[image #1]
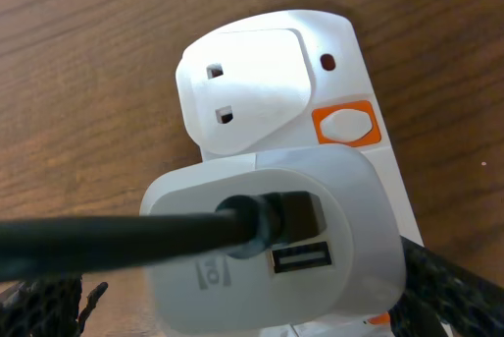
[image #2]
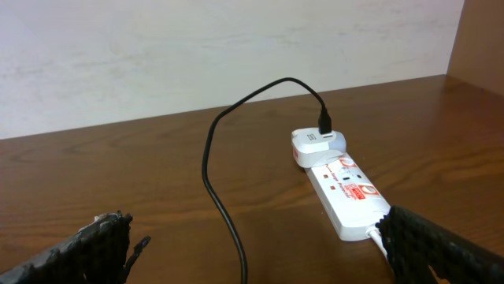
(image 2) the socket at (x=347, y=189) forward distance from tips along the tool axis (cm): 18.1
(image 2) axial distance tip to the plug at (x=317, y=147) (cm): 22.8
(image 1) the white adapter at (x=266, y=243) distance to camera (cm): 4.3
